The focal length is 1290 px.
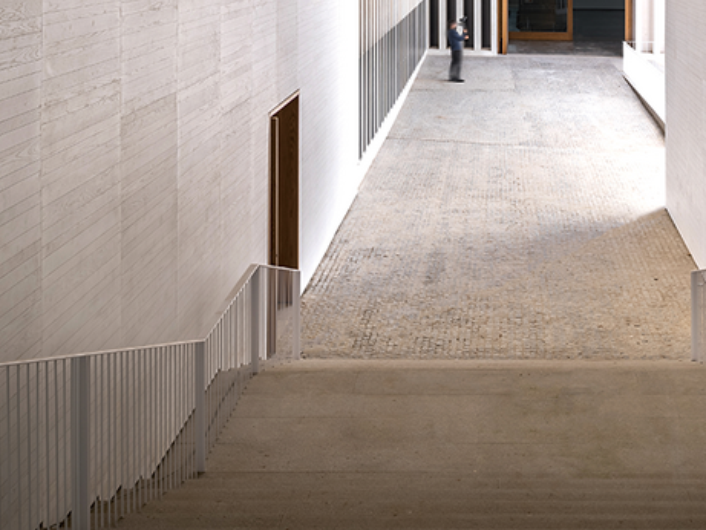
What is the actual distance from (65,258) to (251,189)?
391 cm

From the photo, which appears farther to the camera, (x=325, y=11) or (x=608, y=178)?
(x=608, y=178)

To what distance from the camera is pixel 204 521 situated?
5132 millimetres

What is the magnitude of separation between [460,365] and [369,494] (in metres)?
2.85

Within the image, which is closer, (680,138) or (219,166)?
(219,166)

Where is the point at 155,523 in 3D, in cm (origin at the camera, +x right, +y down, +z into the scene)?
(-76, 100, 514)

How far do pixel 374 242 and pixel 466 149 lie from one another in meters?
5.36

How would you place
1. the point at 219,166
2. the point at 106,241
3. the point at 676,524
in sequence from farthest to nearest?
the point at 219,166 > the point at 106,241 > the point at 676,524

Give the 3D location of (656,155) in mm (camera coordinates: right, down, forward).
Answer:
(4262, -1540, 17759)

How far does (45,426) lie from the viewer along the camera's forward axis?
206 inches

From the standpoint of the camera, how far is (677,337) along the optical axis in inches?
396

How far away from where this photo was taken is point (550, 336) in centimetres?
1014

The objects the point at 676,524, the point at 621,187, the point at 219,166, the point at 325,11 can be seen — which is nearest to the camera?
the point at 676,524

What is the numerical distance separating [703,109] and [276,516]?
26.3 ft

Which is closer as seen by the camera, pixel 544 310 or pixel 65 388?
pixel 65 388

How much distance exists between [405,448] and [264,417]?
3.22 ft

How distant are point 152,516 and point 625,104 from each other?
18.4 m

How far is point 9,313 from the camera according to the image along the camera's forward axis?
5.08 meters

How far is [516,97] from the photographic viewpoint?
76.1 ft

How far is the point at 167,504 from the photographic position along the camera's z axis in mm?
5640

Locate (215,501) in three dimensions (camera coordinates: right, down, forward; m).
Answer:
(-0.58, 1.01, 5.64)

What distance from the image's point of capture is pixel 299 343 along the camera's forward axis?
970 centimetres

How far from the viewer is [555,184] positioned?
52.1 feet
